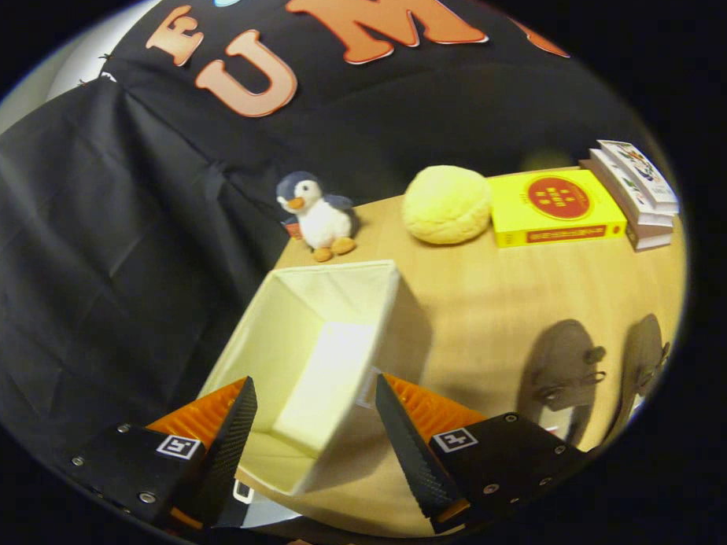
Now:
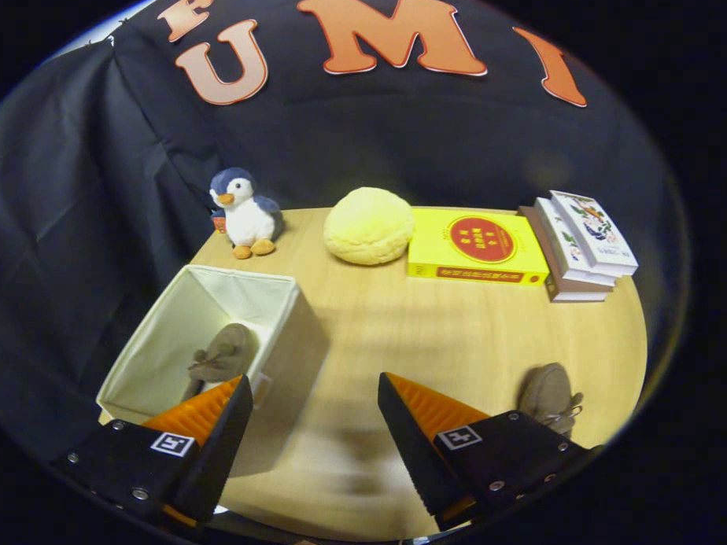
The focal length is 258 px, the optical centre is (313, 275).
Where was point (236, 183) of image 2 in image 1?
[302, 186]
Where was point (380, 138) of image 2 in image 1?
[427, 118]
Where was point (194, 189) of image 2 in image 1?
[259, 205]
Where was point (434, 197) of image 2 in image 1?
[497, 167]
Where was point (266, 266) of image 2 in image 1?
[353, 264]
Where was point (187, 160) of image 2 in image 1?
[245, 177]
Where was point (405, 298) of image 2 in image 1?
[501, 271]
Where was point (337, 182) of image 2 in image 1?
[397, 172]
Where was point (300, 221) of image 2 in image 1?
[374, 214]
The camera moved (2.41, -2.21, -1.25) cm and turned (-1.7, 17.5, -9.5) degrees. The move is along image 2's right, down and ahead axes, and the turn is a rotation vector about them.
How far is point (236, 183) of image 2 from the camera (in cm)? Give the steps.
In image 1: (302, 186)
Lens distortion: too large to triangulate
Depth by eye ~ 46.9 cm
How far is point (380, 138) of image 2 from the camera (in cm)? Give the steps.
In image 1: (427, 118)
Lens distortion: too large to triangulate
Depth by eye ~ 49.9 cm
